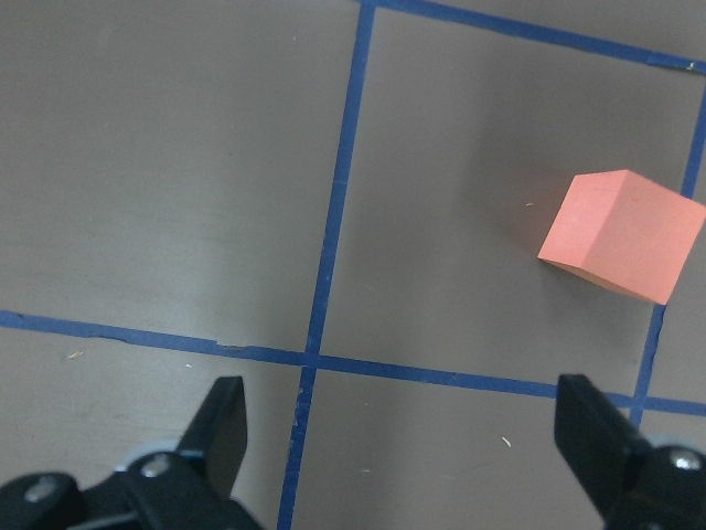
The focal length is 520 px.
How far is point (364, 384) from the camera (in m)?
0.35
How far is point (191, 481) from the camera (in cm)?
9.5
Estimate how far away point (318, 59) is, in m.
0.33
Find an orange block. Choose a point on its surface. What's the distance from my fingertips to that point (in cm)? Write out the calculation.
Where the fingertips would meet: at (399, 388), depth ≈ 15.9 cm
Orange block: at (620, 234), depth ≈ 29.7 cm
Forward = object depth - fingertip depth = 29.7 - 15.9 = 13.8 cm
Right of the fingertips ≈ 13.7 cm
Down from the fingertips ≈ -5.5 cm
Straight-line distance = sqrt(forward^2 + right^2 + down^2) = sqrt(13.8^2 + 13.7^2 + (-5.5)^2) = 20.2 cm
